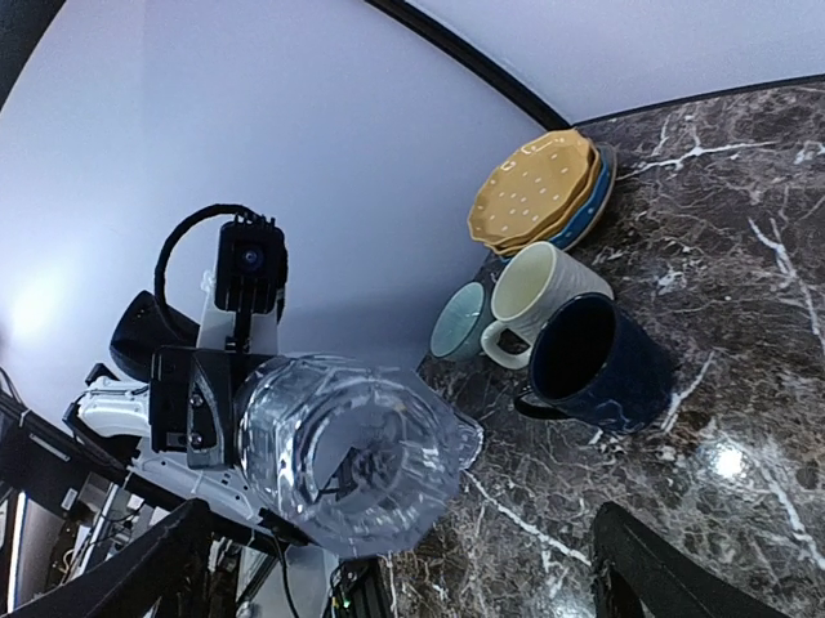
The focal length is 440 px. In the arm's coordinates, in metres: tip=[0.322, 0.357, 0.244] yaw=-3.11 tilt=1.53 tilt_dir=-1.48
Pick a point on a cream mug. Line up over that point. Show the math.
Cream mug: pixel (544, 294)
Where the gripper would land: (737, 605)
Gap right in the picture ~ 0.006 m (measured parallel to the ground, though from here the point appears left of the landing spot)
Gap up in the picture ~ 0.275 m
Picture right, in the arm's axes = (cos(yaw), sin(yaw)) = (cos(-3.11), sin(-3.11)) = (-1.000, -0.032)
Picture up, in the arm's axes = (-sin(yaw), cos(yaw)) = (0.032, -1.000)
Move = gap right * picture right + gap up * picture up = 0.006 * (-1.000, -0.032) + 0.275 * (0.032, -1.000) = (0.003, -0.275) m
Target = tip + move = (0.322, 0.357) + (0.003, -0.275) = (0.325, 0.082) m
Length of the move = sqrt(0.003**2 + (-0.275)**2) = 0.275 m
Lined up to begin with (within 0.02 m)? 0.275 >= 0.02, so no
